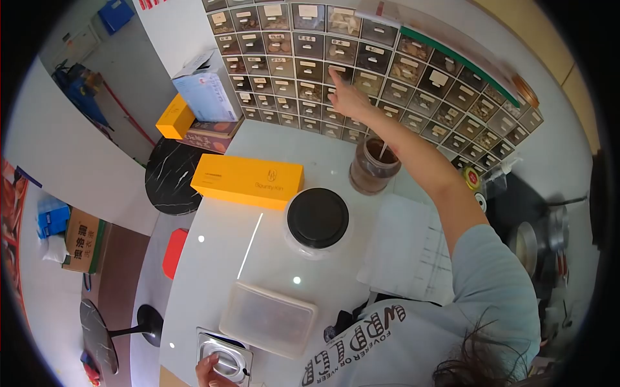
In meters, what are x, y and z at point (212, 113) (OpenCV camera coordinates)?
(-0.365, -0.347, 0.672)

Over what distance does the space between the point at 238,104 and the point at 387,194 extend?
613 mm

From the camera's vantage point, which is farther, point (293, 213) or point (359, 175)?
point (359, 175)

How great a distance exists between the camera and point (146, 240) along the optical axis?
1.42 metres

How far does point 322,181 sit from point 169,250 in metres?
0.88

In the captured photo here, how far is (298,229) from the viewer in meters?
0.38

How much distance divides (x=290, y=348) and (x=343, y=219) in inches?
14.48

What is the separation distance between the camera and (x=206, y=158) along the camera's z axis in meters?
0.56

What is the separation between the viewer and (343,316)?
16.37 inches

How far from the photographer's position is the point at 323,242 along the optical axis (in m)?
0.37

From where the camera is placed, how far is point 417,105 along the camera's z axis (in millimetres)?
426

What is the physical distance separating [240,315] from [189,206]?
529 millimetres

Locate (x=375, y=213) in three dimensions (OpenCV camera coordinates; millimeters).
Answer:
(221, 41, 589)

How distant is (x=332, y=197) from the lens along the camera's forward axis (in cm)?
39.9

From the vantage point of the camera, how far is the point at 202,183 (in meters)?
0.54

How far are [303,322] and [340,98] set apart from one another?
21.38 inches

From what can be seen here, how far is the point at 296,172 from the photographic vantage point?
1.761 feet

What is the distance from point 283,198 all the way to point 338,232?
0.20m

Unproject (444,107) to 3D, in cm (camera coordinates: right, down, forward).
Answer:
(41.5, -27.6, 42.7)
